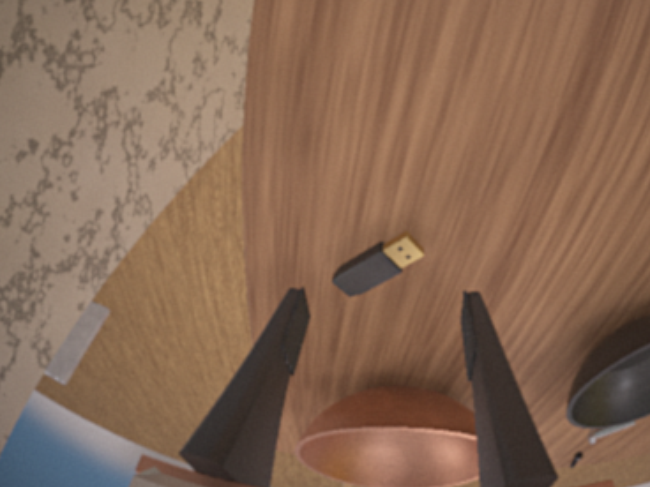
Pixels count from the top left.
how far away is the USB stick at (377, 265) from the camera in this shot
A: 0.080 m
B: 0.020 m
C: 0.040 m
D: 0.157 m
D
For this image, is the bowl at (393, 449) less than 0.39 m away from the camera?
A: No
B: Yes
B
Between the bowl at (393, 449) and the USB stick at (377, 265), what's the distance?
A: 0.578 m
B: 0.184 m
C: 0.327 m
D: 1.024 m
B
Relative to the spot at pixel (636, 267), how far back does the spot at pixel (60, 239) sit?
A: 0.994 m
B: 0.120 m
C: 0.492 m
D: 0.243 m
D
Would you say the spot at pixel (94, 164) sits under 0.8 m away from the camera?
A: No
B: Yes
B
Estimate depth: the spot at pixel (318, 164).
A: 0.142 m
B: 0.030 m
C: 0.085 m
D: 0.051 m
A
